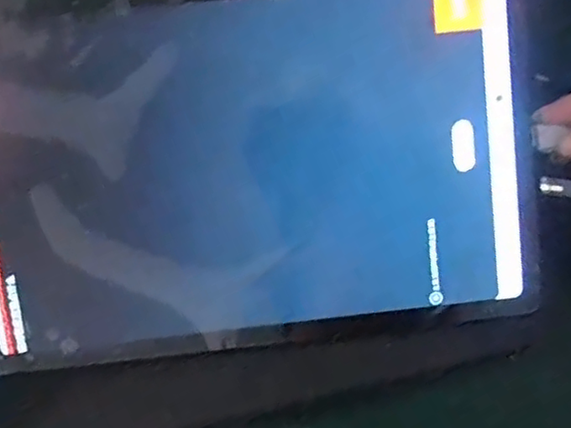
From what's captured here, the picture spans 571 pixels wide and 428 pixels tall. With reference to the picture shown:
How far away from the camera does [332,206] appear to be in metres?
0.28

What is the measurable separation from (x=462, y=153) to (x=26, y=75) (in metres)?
0.18

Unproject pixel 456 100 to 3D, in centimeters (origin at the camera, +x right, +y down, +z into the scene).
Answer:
(7.2, -4.8, 27.2)

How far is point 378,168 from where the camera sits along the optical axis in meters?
0.28

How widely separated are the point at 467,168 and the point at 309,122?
70mm

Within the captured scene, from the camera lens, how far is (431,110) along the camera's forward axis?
0.898 feet

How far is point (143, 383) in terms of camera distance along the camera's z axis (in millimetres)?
282

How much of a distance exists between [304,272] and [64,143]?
11.3 cm

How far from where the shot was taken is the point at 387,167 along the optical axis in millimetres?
279

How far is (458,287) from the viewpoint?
27.8 centimetres

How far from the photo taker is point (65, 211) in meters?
0.27

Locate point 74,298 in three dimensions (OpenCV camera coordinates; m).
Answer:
(-0.089, 0.036, 0.274)

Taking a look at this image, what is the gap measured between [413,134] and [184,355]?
0.451 ft

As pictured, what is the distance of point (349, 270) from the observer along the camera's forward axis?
28.2 cm

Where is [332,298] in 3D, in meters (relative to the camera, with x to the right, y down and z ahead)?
(0.021, 0.037, 0.281)

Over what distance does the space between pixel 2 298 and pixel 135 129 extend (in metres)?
0.09

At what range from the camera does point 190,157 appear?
0.28 meters
